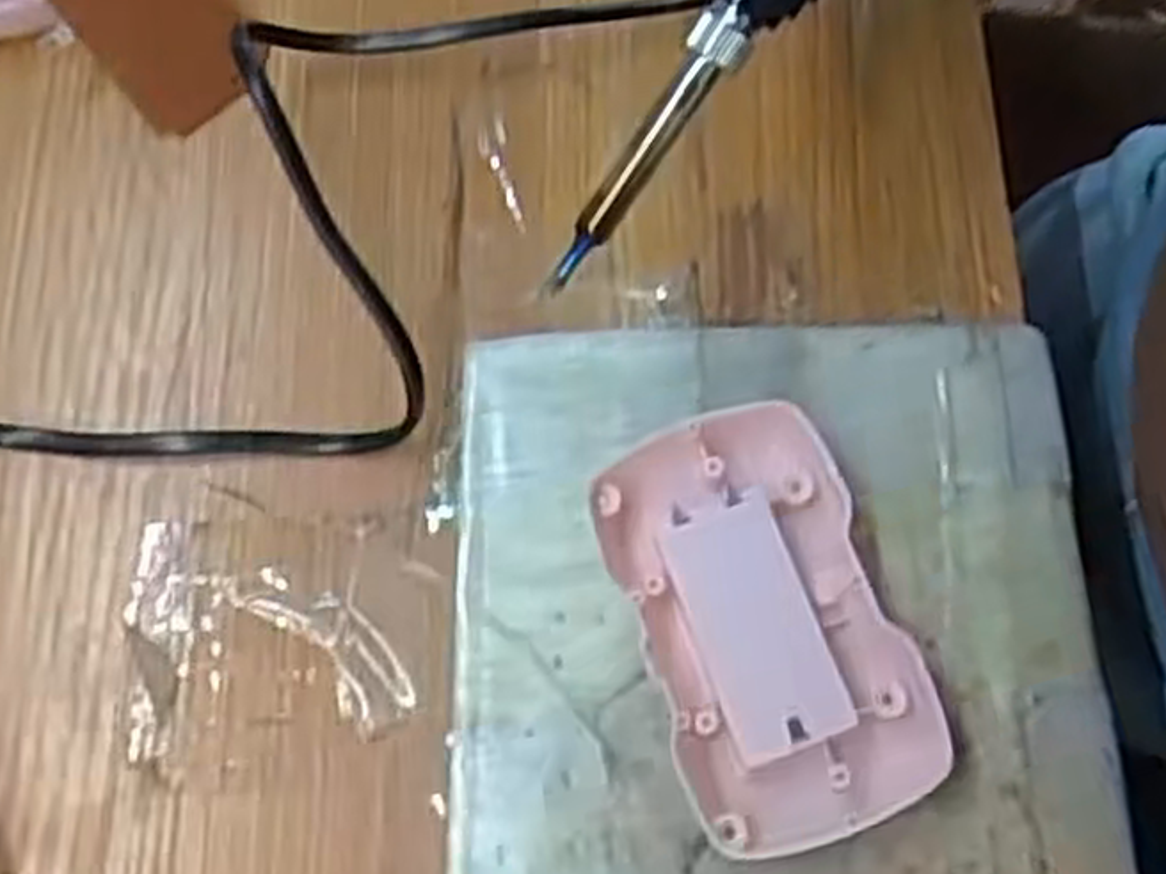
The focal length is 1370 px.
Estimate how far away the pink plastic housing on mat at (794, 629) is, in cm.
29.6
